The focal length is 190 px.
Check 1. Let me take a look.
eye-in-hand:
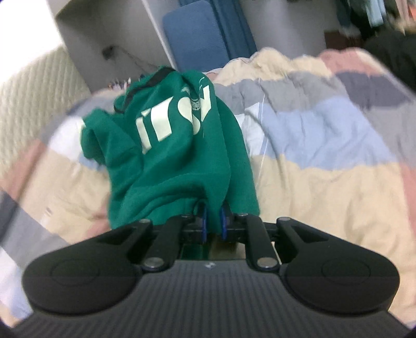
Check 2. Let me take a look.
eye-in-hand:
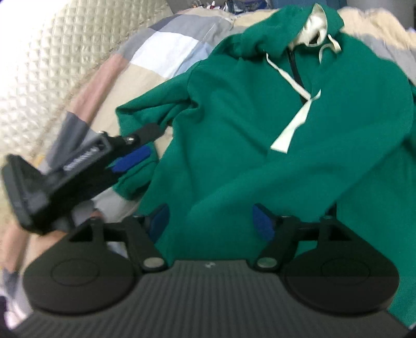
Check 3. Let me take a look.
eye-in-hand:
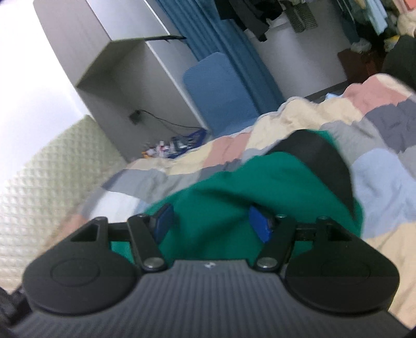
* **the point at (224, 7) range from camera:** 134.7 centimetres.
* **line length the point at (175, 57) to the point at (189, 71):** 34.9 centimetres.
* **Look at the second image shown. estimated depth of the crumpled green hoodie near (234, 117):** 33.4 centimetres.
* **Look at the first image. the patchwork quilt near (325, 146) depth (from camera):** 28.2 centimetres.
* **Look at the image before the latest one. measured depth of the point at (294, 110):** 32.2 centimetres.
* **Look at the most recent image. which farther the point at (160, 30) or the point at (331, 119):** The point at (160, 30).
